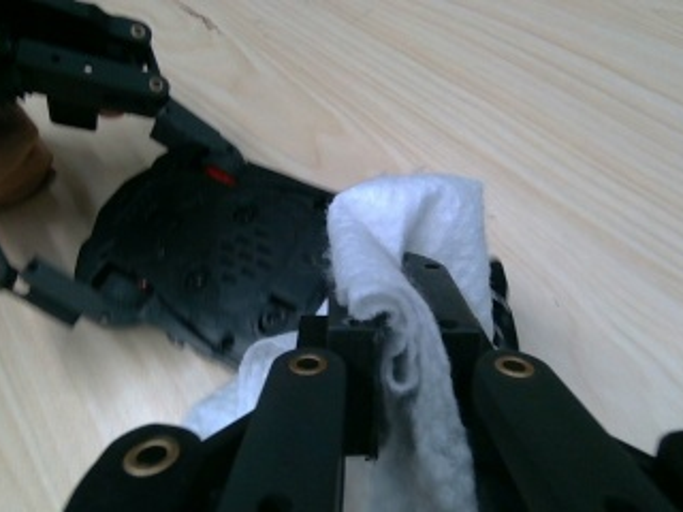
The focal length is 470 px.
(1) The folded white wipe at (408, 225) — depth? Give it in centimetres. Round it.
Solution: about 9 centimetres
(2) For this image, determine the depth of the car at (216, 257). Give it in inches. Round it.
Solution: about 6 inches
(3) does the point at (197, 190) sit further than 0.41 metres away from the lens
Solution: no
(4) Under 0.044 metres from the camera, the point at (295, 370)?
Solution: no
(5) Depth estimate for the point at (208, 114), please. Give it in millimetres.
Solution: about 245 millimetres
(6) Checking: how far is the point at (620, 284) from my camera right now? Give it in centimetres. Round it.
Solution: about 16 centimetres
